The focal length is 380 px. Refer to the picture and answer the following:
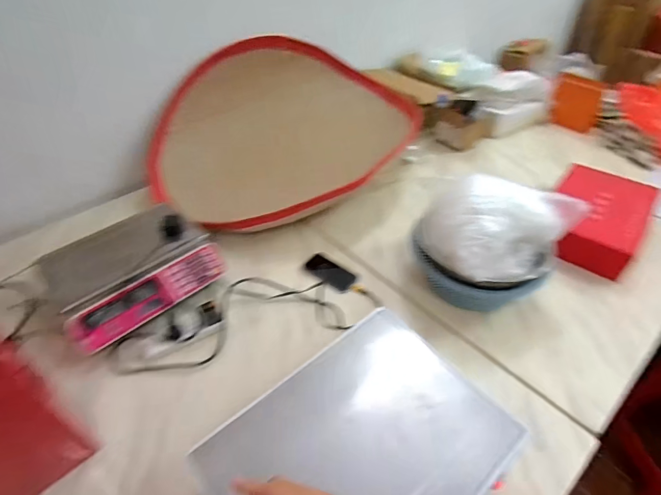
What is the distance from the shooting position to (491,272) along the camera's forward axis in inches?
29.77

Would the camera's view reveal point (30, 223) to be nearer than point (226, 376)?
No

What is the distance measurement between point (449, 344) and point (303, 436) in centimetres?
42.4

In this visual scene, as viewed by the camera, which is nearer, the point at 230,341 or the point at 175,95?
the point at 230,341

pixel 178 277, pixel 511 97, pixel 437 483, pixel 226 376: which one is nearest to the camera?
pixel 437 483

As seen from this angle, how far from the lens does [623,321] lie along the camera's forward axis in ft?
2.907

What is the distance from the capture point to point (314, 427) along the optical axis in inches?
23.56

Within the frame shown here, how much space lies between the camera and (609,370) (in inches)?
31.37

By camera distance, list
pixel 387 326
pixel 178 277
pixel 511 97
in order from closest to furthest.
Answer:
pixel 387 326 → pixel 178 277 → pixel 511 97

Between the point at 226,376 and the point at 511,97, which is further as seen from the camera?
the point at 511,97

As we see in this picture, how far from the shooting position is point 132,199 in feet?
4.342

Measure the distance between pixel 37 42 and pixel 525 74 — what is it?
182.9 cm

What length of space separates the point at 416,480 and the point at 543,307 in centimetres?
50.1

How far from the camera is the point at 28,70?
1326 millimetres

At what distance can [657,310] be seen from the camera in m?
0.899

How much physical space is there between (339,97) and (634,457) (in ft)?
5.484

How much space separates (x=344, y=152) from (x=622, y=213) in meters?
1.024

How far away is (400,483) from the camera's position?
563mm

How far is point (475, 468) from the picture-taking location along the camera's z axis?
555mm

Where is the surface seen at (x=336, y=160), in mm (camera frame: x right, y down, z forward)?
(26, -380, 1674)

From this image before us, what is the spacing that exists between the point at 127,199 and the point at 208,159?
1.008 ft

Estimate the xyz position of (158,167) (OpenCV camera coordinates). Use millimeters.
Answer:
(-549, -256, 1221)

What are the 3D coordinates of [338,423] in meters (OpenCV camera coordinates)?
(0.012, 0.278, 0.604)
